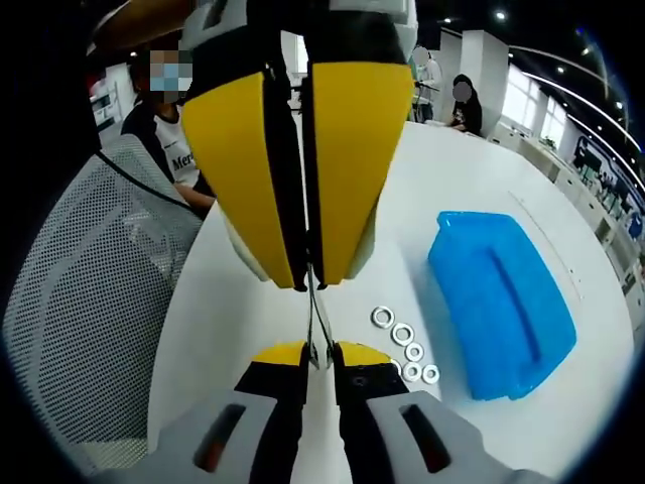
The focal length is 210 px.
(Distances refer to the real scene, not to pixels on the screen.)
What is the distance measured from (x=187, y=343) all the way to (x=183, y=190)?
60.3 cm

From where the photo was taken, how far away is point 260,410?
0.155ft

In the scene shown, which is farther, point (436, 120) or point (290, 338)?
point (436, 120)

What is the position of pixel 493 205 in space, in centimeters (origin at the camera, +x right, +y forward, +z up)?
(29.7, 28.5, 7.3)

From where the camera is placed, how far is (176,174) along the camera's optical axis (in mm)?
549

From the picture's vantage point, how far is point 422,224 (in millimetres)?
240

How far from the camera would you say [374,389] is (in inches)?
2.42

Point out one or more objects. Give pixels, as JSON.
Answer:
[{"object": "tweezers", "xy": [323, 325]}]

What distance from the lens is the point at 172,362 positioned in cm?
12.1

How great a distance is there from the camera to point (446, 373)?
0.123m

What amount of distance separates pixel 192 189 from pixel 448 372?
0.831 m

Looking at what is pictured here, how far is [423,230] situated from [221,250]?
8.98 inches

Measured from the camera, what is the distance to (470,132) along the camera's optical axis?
1.513 meters

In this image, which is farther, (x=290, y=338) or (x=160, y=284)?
(x=160, y=284)

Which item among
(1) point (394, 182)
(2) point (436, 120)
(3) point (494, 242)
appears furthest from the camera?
(2) point (436, 120)

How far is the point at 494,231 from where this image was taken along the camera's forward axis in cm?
18.9

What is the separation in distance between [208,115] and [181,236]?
0.770 ft

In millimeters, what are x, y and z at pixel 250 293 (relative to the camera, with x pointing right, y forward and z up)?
(-64, 173, -41)
